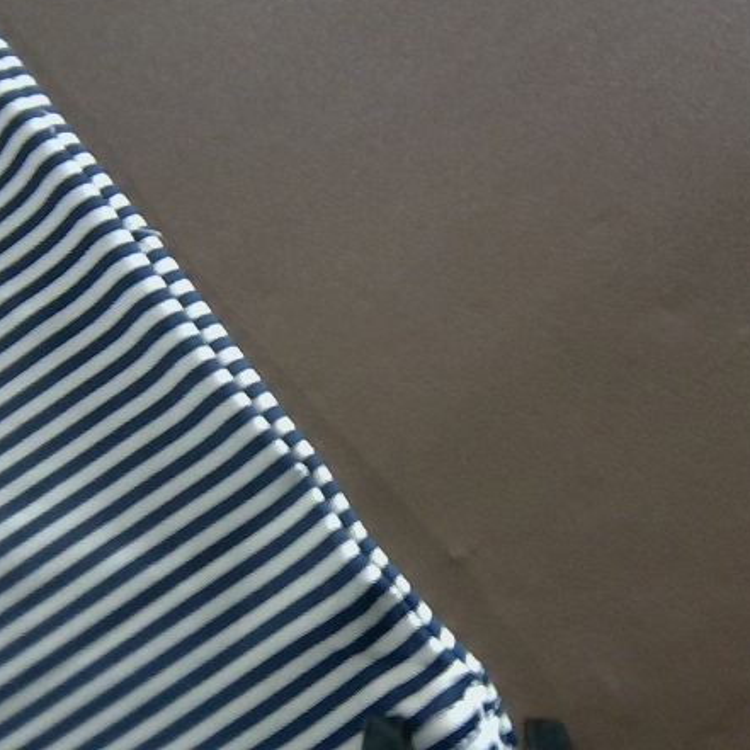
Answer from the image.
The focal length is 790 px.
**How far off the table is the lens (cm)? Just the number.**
16.3

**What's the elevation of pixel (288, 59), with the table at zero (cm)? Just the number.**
0.0

